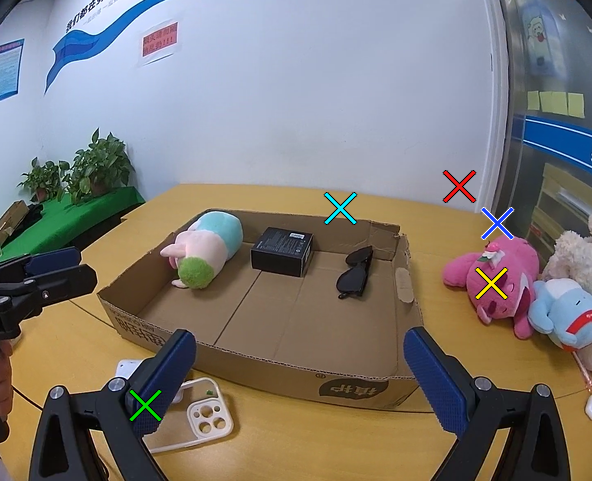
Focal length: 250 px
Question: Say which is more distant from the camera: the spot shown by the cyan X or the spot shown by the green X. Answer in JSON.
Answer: {"value": "spot shown by the cyan X"}

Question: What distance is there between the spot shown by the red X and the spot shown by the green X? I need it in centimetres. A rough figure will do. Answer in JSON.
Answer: {"value_cm": 103}

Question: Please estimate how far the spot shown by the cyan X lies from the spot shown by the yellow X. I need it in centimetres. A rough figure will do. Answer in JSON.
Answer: {"value_cm": 51}

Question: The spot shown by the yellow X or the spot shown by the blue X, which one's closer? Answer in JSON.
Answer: {"value": "spot shown by the yellow X"}

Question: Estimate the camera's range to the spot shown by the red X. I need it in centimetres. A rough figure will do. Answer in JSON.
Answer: {"value_cm": 79}

